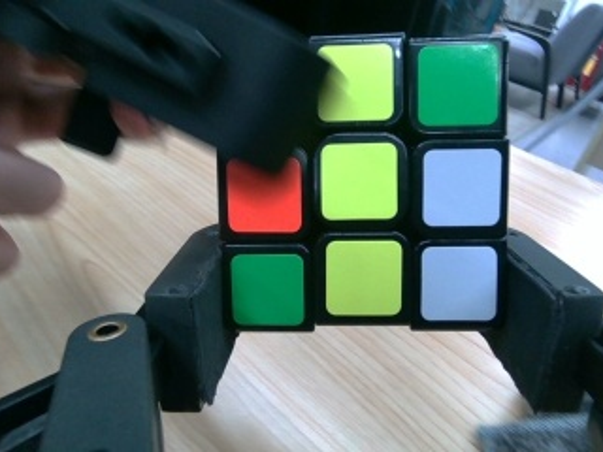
The range from the camera to the surface at (196, 394) is 7.1 cm.
From the look of it, the surface at (524, 349) is 7.5 cm from the camera.
Between the surface at (208, 179) and the surface at (537, 285), the one closer to the camera is the surface at (537, 285).
The vector from the surface at (208, 179) to the surface at (537, 285) has a length of 28.5 cm.
The surface at (440, 64) has a depth from the camera of 7.7 cm.
From the viewpoint of this photo, the surface at (438, 213) is 8.1 cm away.
Along the camera's viewing axis, the surface at (441, 292) is 8.2 cm out.
Going straight from the surface at (438, 213) to the surface at (524, 349) covers 3.0 cm.
